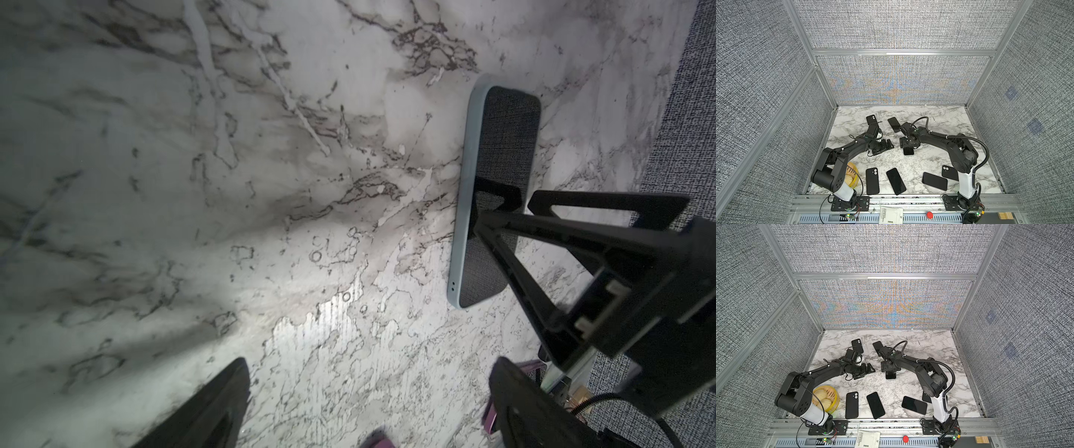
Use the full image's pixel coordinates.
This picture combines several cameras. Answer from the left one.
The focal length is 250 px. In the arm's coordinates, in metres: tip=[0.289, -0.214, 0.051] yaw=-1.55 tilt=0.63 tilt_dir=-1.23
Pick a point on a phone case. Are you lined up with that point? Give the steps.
Phone case: pixel (463, 217)
Where the gripper would land if lowered vertically: (314, 313)
Gap right in the picture: about 0.109 m
Gap up in the picture: about 0.035 m
Picture right, in the arm's axes = (cos(yaw), sin(yaw)) = (cos(-1.55), sin(-1.55)) = (0.021, -1.000)
Picture up, in the arm's axes = (-sin(yaw), cos(yaw)) = (1.000, 0.021)
Move = gap right * picture right + gap up * picture up = 0.109 * (0.021, -1.000) + 0.035 * (1.000, 0.021) = (0.037, -0.108) m
New position = tip + move = (0.289, -0.214) + (0.037, -0.108) = (0.326, -0.322) m
Length of the move = sqrt(0.037^2 + (-0.108)^2) = 0.114 m
Lined up (within 0.02 m)? 0.114 >= 0.02, so no
